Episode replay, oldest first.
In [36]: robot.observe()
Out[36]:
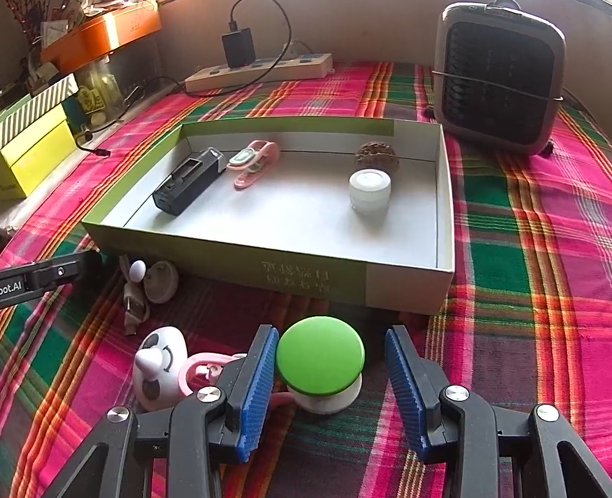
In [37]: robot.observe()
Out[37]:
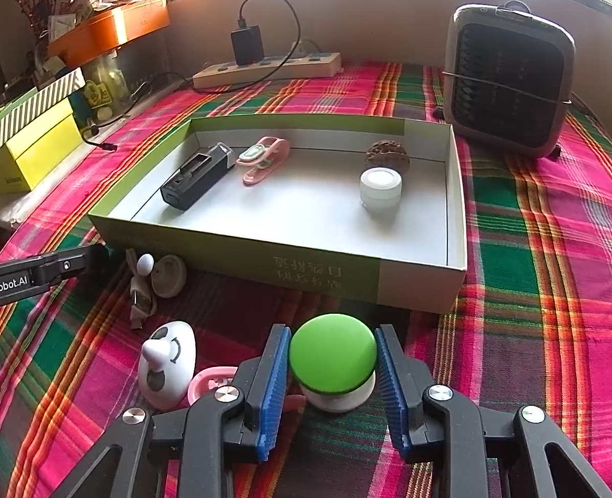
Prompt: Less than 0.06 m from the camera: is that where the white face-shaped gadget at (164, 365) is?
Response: no

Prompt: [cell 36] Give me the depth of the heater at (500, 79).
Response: 0.193 m

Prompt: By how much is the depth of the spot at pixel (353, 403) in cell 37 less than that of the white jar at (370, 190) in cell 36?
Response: 0.074 m

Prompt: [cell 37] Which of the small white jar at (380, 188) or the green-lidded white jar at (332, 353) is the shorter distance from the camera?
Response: the green-lidded white jar

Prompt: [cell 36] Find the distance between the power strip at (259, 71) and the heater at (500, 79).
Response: 0.365 m

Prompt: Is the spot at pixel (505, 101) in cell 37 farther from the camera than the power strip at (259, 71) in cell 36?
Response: no

